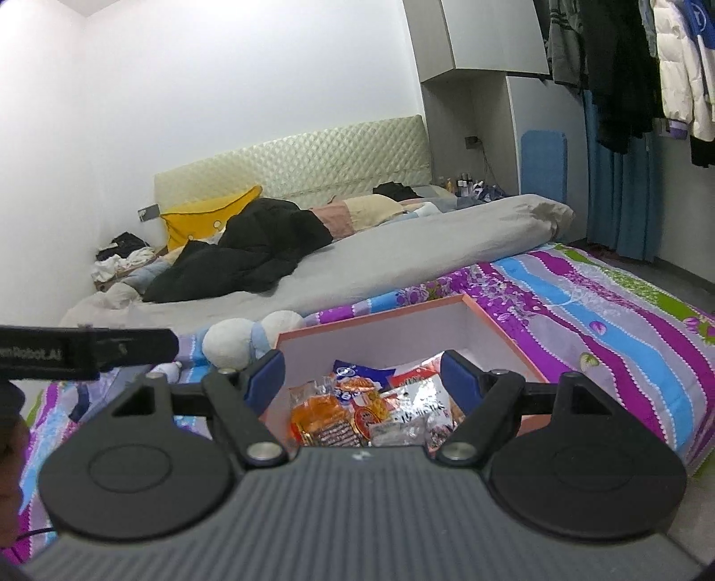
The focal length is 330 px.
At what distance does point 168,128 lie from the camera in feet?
5.69

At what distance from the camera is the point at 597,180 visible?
1.88m

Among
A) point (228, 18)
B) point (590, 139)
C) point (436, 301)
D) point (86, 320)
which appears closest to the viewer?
point (436, 301)

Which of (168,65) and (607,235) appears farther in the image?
(607,235)

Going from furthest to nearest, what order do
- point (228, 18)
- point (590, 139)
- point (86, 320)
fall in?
point (590, 139)
point (228, 18)
point (86, 320)

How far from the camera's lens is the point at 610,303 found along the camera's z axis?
57.7 centimetres

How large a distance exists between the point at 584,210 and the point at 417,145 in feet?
4.37

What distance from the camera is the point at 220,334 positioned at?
610 millimetres

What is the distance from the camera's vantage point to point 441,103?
197.9 cm

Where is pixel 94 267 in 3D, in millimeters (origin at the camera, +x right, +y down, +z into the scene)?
(-1632, -56, 1533)

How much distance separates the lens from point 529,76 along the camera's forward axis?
1.59 metres

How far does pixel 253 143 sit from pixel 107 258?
1.18 meters

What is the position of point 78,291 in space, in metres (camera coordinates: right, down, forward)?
(-1.600, 0.079, 1.356)

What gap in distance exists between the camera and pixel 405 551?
0.03 metres

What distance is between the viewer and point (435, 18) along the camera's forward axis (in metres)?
1.43

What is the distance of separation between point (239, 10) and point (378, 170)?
1.52m

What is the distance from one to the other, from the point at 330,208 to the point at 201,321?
2.435 ft

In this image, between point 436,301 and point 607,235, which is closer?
point 436,301

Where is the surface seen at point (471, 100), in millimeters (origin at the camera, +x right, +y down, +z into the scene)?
(755, -1234, 1997)

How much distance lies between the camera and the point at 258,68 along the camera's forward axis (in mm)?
1742

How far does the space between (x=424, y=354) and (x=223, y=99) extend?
2.00m

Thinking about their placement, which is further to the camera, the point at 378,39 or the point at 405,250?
the point at 378,39

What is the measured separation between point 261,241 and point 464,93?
1.80 m
